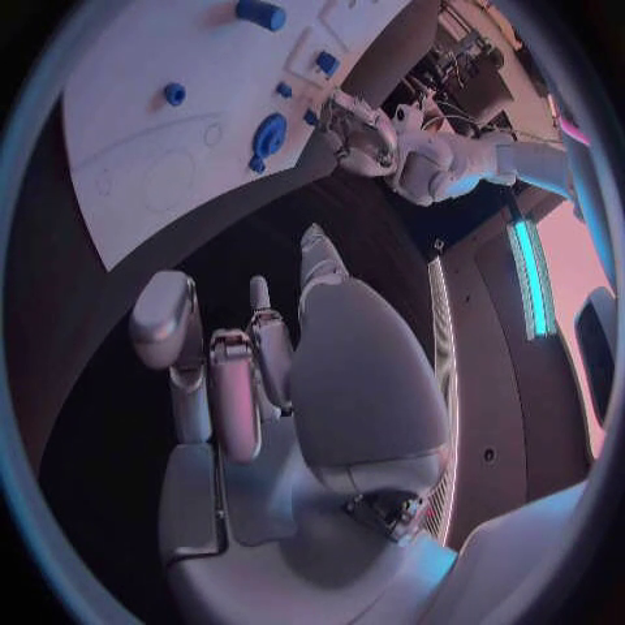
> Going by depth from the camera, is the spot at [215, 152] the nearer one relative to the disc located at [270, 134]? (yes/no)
yes
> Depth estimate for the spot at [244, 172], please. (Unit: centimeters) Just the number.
23.6
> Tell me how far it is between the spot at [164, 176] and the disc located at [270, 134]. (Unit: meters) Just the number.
0.147
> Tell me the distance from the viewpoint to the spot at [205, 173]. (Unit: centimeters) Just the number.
16.8
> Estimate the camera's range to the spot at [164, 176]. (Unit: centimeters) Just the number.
11.9
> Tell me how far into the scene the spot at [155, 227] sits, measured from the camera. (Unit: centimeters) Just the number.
14.9
